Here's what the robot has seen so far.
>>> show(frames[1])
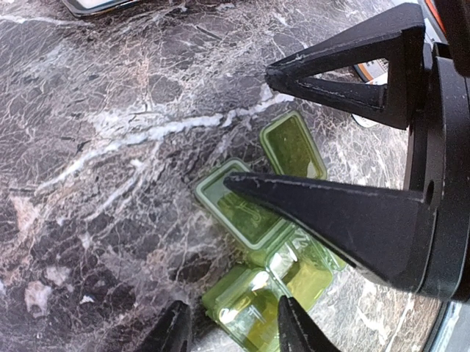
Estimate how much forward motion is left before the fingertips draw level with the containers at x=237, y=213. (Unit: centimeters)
Around 3.1 centimetres to go.
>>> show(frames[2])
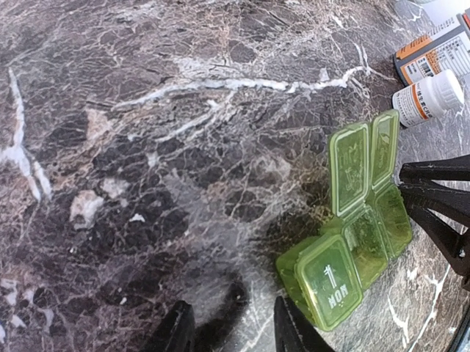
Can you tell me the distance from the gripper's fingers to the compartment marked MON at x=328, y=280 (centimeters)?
About 4.1 centimetres straight-line.
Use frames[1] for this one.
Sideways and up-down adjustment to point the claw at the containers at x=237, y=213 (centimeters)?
The offset is 0.1 centimetres right and 2.8 centimetres up.
